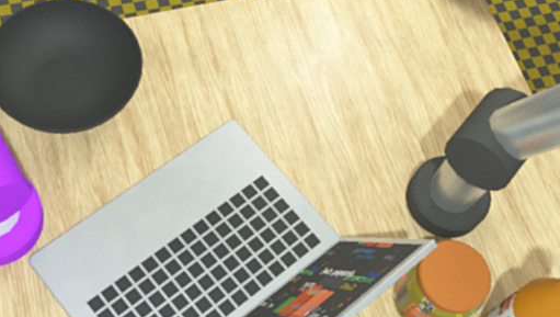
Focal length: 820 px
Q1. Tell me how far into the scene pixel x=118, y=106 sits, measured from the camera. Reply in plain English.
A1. I'd say 100.6 cm.

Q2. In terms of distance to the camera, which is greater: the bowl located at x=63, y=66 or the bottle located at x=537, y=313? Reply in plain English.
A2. The bowl is further away.

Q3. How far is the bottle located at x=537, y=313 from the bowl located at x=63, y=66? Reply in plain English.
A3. I get 64.3 cm.

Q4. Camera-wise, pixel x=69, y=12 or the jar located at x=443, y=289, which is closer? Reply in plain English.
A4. The closer one is the jar located at x=443, y=289.

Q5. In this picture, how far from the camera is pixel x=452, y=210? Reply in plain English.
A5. The camera is 99.6 cm from pixel x=452, y=210.

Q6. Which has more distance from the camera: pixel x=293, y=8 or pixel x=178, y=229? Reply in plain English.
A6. My answer is pixel x=293, y=8.

